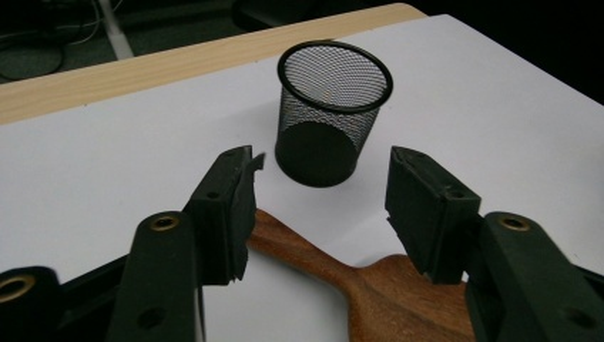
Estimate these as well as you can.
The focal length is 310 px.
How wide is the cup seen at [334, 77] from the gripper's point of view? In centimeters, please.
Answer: 7.8
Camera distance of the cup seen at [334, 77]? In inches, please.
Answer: 10.7
